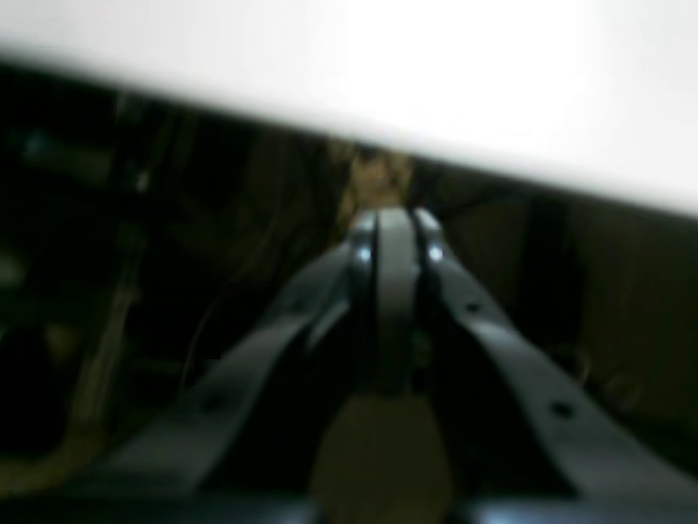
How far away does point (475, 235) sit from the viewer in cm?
89.5

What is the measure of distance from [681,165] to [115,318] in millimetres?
1038

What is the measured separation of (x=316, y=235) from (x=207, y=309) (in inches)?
10.93

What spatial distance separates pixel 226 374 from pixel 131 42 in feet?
0.595

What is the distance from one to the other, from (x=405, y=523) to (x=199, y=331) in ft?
1.860

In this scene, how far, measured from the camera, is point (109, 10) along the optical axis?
19.7 cm

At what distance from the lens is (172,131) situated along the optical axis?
71.8 centimetres

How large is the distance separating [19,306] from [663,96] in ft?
2.824

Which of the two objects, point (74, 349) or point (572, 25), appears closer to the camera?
point (572, 25)

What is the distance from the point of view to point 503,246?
879 mm

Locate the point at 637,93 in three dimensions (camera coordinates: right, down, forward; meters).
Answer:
(0.113, -0.066, 0.164)

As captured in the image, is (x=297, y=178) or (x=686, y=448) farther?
(x=297, y=178)

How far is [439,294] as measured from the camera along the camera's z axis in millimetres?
91

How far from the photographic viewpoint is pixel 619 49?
0.547ft

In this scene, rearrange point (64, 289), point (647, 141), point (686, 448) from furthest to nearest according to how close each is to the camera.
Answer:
point (64, 289), point (686, 448), point (647, 141)

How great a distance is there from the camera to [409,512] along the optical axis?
0.839 m

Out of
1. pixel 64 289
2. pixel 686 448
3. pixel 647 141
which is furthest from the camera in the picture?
pixel 64 289

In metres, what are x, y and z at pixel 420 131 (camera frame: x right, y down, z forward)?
(0.029, -0.051, 0.173)

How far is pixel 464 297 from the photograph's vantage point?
88 mm

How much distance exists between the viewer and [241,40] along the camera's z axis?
0.189m

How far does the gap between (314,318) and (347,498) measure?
0.898 m

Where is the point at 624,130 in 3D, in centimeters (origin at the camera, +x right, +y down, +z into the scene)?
(10.7, -5.1, 16.2)

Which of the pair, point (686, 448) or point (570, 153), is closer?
point (570, 153)
